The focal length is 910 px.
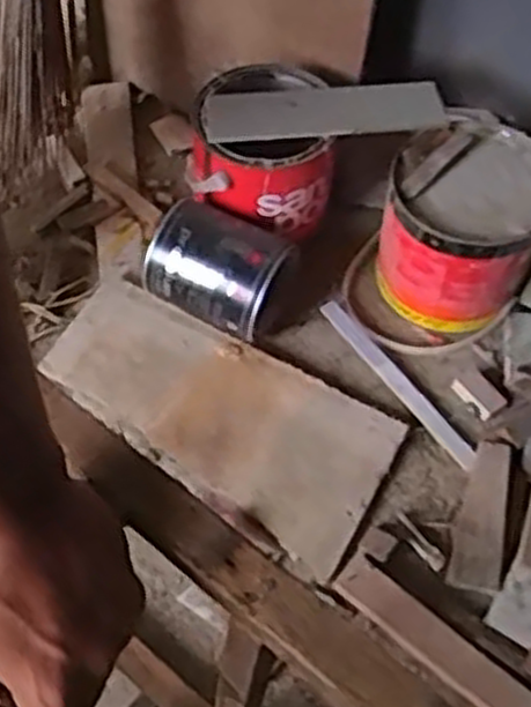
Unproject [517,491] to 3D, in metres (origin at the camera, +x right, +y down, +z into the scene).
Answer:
(0.226, 0.125, 0.878)

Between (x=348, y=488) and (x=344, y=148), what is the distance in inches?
15.57

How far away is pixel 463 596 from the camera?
0.82 metres

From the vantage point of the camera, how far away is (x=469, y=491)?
0.88 meters

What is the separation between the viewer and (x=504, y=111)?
0.95m

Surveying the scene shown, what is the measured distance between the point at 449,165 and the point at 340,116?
11.8 centimetres

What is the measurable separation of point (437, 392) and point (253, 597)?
55.4 cm

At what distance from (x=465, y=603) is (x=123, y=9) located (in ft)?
2.48

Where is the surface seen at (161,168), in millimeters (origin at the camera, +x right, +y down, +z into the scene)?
(-126, -223, 1071)

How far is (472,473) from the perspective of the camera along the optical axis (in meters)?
0.89

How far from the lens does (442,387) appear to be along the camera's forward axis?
0.94 metres

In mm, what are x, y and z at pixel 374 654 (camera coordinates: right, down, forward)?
(45, 129, 408)

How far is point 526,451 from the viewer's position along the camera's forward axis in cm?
89.5

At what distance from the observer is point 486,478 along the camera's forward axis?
0.89 metres

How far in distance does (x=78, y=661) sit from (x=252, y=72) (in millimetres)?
725

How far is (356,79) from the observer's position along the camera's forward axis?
965 millimetres

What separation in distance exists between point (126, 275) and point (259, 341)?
16.0cm

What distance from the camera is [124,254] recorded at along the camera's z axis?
99.1 centimetres
